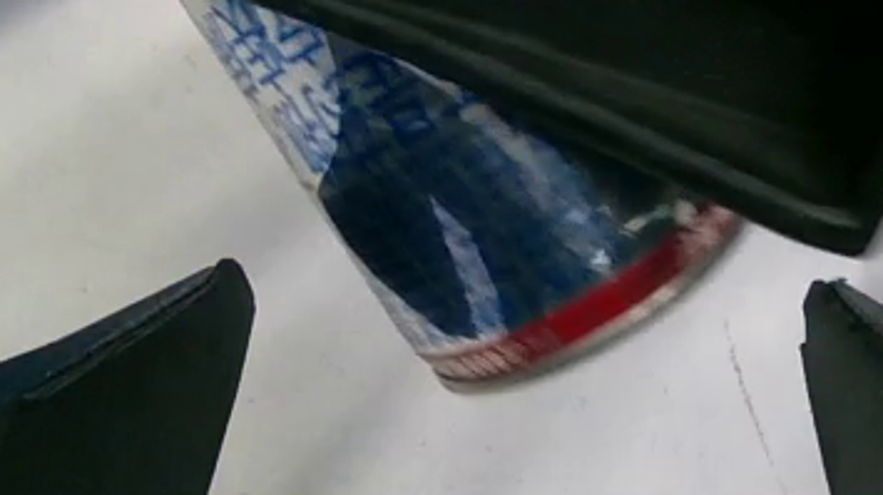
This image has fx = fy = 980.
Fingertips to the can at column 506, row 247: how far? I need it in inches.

1.7 inches.

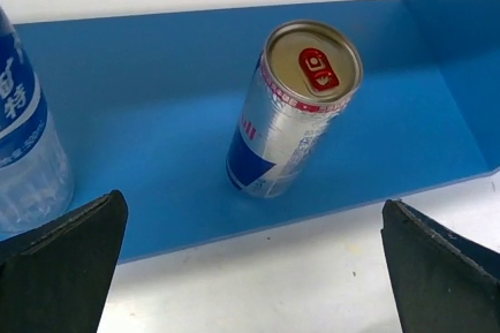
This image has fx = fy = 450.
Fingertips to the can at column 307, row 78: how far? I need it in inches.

3.6 inches.

